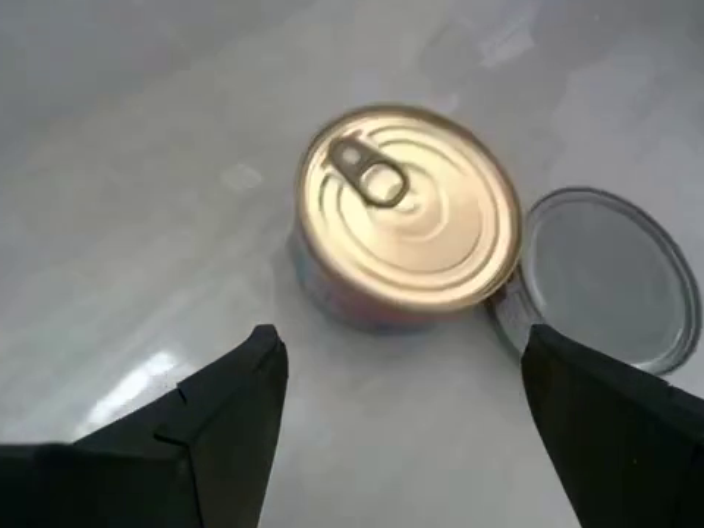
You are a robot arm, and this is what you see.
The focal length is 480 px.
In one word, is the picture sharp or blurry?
Blurry
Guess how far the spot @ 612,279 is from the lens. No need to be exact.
Approx. 0.19 m
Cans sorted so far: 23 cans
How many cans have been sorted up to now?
So far, 23 cans have been sorted.
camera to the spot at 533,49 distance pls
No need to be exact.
Approx. 0.29 m
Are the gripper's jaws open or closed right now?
Open
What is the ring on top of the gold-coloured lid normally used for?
Pulling the lid open
